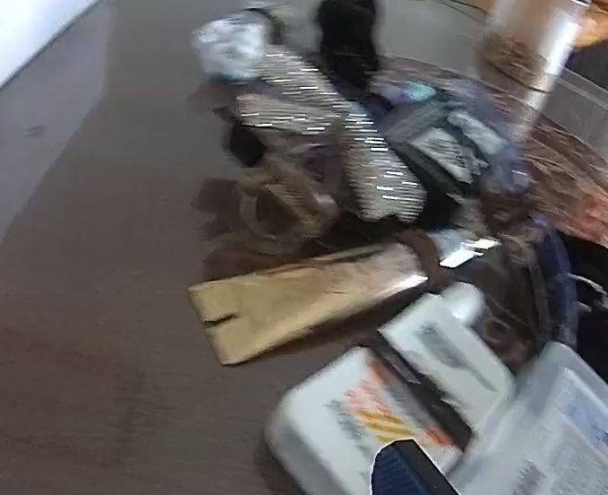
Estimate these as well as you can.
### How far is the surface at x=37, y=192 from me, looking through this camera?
20.6 centimetres

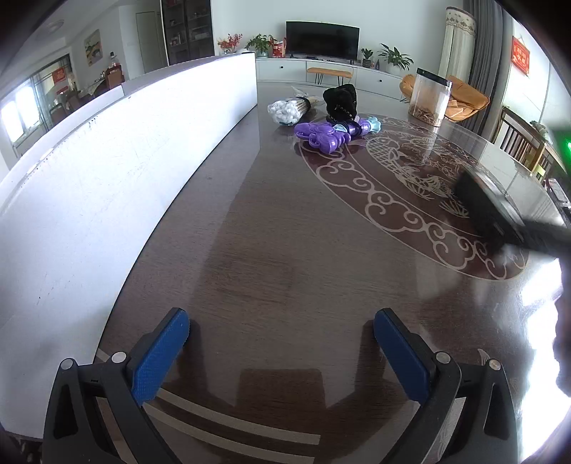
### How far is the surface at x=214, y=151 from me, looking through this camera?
22.2 centimetres

